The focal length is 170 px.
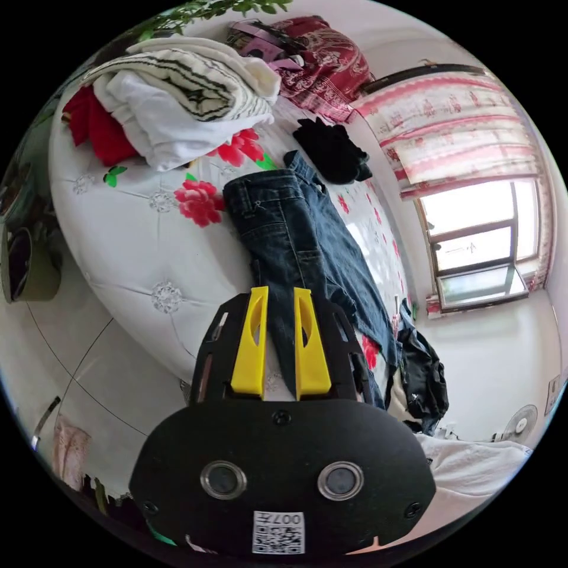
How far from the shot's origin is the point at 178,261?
7.50 inches

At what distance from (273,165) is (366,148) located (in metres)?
1.847

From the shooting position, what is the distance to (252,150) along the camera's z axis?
320 mm

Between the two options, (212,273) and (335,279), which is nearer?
(212,273)

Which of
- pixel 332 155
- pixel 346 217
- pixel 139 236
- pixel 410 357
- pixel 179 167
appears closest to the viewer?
pixel 139 236

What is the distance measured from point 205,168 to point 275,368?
38.4cm

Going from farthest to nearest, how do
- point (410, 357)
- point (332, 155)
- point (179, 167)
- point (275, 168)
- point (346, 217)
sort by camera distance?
point (410, 357) > point (346, 217) > point (332, 155) > point (275, 168) > point (179, 167)

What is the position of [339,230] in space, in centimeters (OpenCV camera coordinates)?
(18.6, -20.5, 53.9)

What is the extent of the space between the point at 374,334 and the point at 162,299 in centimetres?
71.7

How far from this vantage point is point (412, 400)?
0.669m

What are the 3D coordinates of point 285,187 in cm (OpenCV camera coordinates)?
(0.0, -16.4, 24.0)

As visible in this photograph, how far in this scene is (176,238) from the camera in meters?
0.192

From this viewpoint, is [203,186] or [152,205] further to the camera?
[203,186]

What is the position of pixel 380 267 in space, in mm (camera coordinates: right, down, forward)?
(581, -137, 924)

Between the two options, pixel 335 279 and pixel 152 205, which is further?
pixel 335 279

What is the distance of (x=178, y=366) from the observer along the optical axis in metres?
0.171

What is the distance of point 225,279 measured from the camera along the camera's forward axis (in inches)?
9.39

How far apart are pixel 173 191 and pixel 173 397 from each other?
290mm

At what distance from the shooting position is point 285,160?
400 millimetres

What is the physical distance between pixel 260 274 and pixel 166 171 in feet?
0.767

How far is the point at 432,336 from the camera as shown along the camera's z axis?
1893 millimetres

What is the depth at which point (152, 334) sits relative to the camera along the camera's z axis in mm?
160

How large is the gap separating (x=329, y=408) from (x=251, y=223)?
0.839ft
